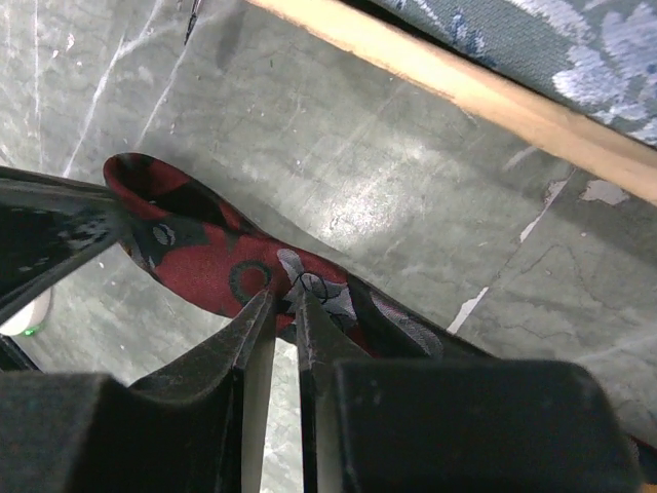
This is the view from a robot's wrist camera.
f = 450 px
the spot at pixel 237,397 z-depth ... 7.2 centimetres
spatial distance the spot at pixel 467,251 to the spot at pixel 428,219 ... 1.4 centimetres
estimated depth of the spot at pixel 467,251 ... 12.7 centimetres
Distance (the spot at pixel 97,65, the spot at pixel 237,397) ... 16.8 centimetres
the spot at pixel 158,297–the spot at pixel 633,292 distance ... 17.6 centimetres
viewer distance to the spot at pixel 158,297 ... 20.0 centimetres
